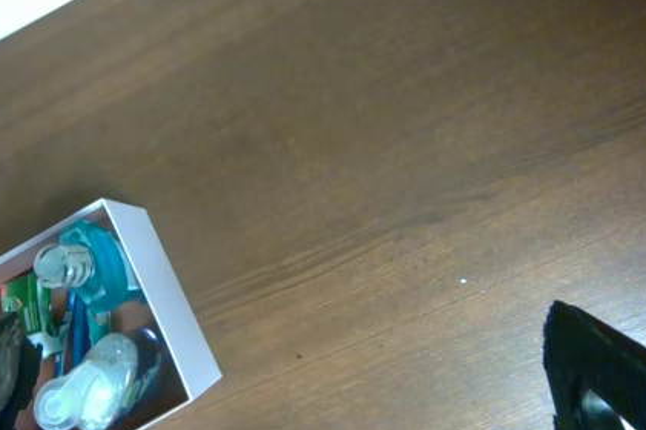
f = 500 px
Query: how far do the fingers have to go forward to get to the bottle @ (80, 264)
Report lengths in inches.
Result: In the gripper's forward direction, the gap from the tips to the bottle @ (80, 264) measures 8.9 inches.
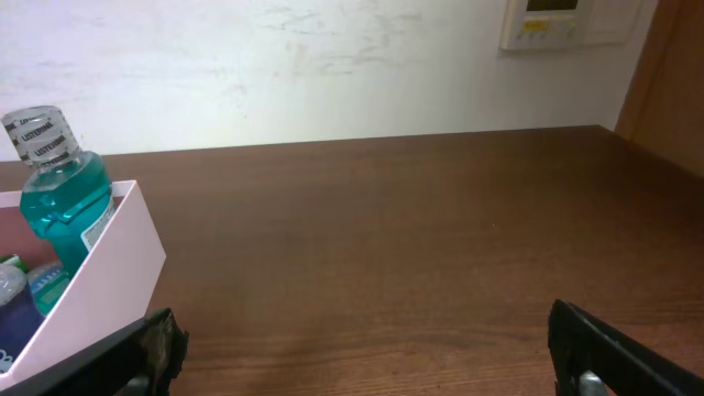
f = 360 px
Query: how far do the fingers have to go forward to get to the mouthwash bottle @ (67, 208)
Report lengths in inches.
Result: In the gripper's forward direction, the gap from the tips to the mouthwash bottle @ (67, 208) measures 5.6 inches.
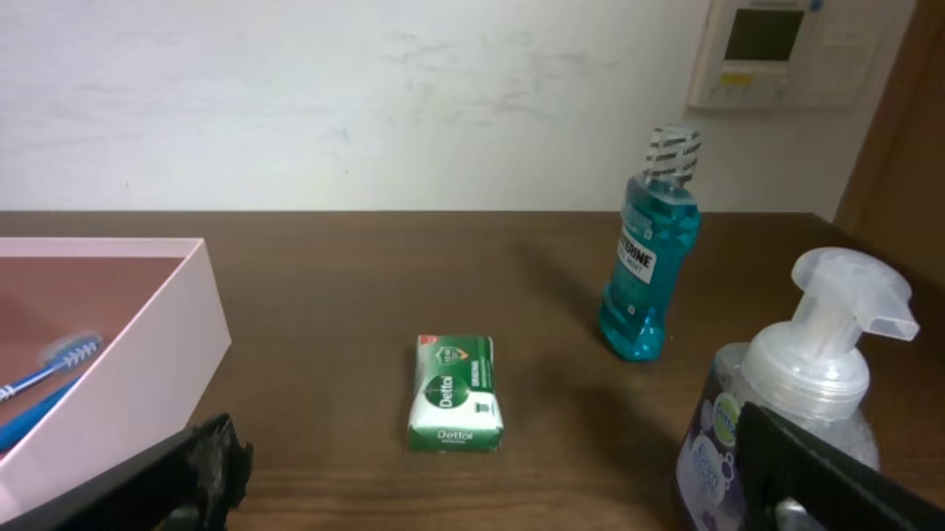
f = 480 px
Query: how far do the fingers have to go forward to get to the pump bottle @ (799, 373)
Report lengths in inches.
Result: In the gripper's forward direction, the gap from the tips to the pump bottle @ (799, 373) measures 3.4 inches.
